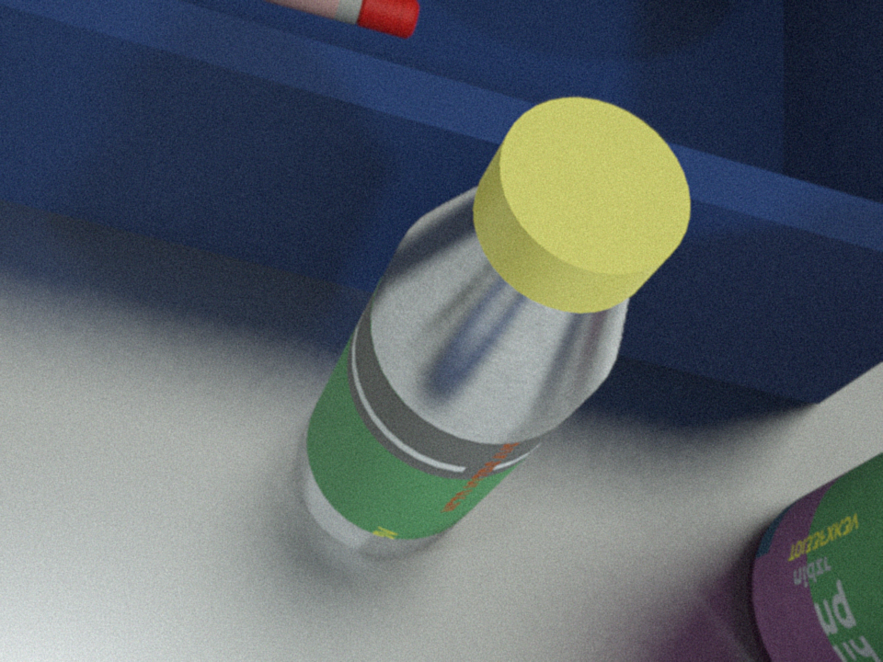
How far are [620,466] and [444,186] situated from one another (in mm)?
93

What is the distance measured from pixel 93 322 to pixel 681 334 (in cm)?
14.6

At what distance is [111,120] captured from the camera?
0.867 feet

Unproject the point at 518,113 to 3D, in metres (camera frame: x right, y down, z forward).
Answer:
(0.016, -0.045, 0.258)

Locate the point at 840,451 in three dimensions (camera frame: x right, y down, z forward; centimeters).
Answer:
(10.9, 3.3, 33.7)

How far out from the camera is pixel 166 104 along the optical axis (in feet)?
0.841

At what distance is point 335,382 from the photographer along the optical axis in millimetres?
252

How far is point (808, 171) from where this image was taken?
1.157ft

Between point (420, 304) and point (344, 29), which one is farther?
point (344, 29)

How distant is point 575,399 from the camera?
211 mm

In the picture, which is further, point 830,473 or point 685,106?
point 685,106

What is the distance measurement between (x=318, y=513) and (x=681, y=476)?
0.319ft

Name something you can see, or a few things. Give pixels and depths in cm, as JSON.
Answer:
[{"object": "bottle", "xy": [490, 325], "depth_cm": 19.5}]

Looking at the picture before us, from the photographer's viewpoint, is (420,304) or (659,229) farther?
(420,304)

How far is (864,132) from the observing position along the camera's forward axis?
32.6 cm

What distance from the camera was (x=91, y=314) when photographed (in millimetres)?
294

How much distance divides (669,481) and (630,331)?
0.131ft

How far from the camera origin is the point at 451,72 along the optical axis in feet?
1.148
